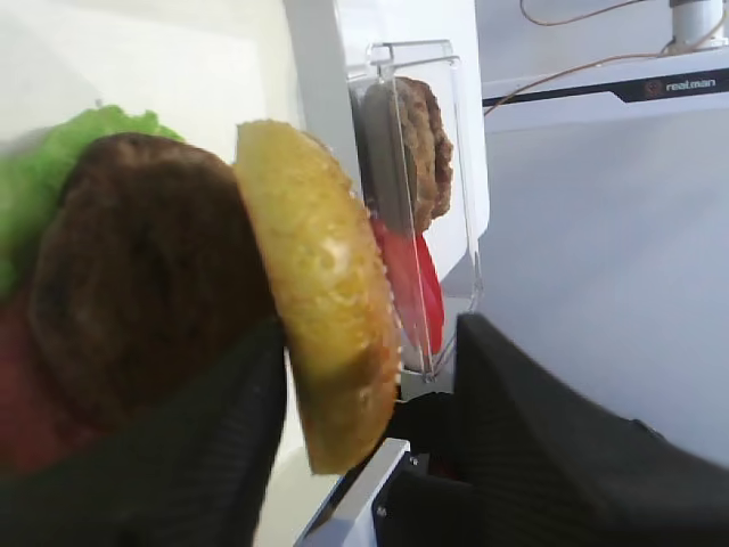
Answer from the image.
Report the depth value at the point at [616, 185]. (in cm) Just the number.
143.2
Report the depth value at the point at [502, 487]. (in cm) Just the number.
8.9
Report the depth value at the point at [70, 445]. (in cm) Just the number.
13.1
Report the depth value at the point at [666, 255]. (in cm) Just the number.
145.3
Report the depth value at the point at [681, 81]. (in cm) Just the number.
93.9
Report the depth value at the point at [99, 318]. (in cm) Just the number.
13.0
